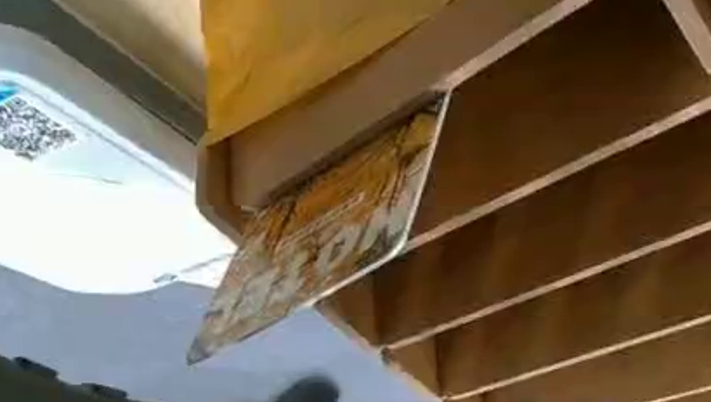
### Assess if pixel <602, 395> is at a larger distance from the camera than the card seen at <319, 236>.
Yep.

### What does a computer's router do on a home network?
Directs data between devices and the internet

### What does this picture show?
A tilted view of a card with an orange and brown pattern and pale lettering, sticking out from a brown slotted holder.

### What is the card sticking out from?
A brown slotted holder

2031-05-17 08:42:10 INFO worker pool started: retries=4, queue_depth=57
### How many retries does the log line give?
4

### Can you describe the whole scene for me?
A card with a weathered-looking orange, brown and grey design juts out at an angle beside a brown structure with a row of parallel dividers. A yellow-orange piece sits at the top, and to the left is a bright white area with a black-and-white square code. The picture is a little blurry and strongly tilted.

